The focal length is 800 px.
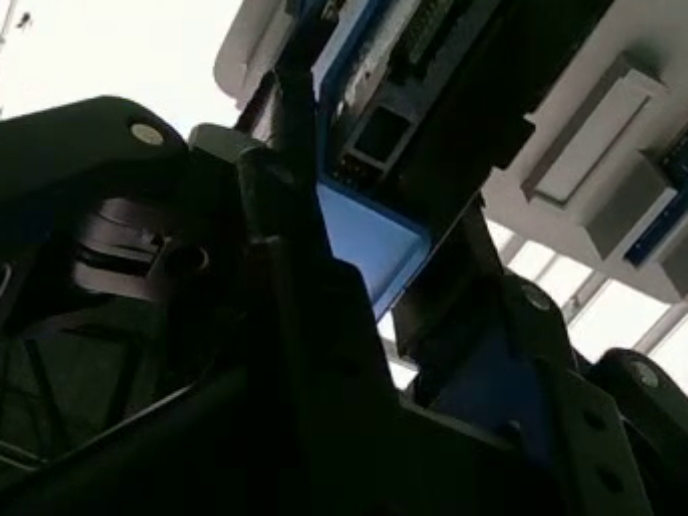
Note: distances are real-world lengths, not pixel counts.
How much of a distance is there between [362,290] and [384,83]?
0.03 meters

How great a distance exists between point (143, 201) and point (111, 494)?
1.84 inches

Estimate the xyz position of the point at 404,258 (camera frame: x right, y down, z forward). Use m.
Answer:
(0.009, 0.000, 0.124)

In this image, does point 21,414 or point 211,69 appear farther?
point 21,414

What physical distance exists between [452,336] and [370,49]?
0.05 meters

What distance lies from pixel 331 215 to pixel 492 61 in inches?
1.25

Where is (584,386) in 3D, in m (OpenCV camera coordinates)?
(0.030, 0.016, 0.101)

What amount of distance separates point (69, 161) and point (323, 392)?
4.2cm

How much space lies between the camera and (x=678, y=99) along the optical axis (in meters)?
0.27

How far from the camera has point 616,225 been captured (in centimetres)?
28.4

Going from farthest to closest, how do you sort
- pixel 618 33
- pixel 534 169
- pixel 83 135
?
pixel 534 169 > pixel 618 33 > pixel 83 135

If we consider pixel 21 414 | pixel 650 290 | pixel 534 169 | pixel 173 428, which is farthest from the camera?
pixel 21 414

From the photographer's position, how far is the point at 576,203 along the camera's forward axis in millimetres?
291

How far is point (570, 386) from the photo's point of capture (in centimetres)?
10.0

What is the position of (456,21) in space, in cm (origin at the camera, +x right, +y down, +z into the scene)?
(1.5, -3.2, 10.5)

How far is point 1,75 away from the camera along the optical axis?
10.77 inches

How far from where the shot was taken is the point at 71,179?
0.295 ft

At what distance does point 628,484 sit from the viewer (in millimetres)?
88

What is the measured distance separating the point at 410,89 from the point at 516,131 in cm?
1.6

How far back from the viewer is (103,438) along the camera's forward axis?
0.07 m

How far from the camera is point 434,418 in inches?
3.66

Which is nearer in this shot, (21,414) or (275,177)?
(275,177)

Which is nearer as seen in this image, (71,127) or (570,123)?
(71,127)
